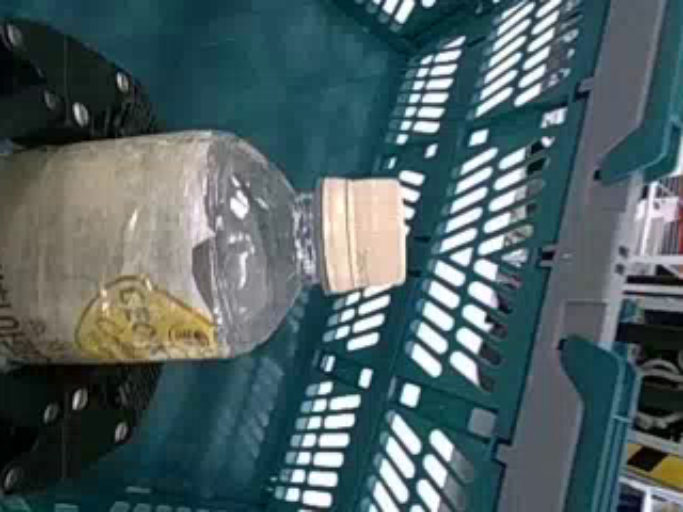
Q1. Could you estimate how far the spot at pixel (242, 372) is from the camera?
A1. Approx. 0.353 metres.

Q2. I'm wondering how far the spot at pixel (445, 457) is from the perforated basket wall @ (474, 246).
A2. Approx. 0.117 metres.

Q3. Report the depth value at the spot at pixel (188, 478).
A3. Approx. 0.337 metres.

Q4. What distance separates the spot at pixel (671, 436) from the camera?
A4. Approx. 1.649 metres.

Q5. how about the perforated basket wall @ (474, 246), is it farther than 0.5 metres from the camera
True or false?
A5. False.

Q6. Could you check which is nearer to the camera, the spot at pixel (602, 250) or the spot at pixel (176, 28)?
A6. The spot at pixel (602, 250).

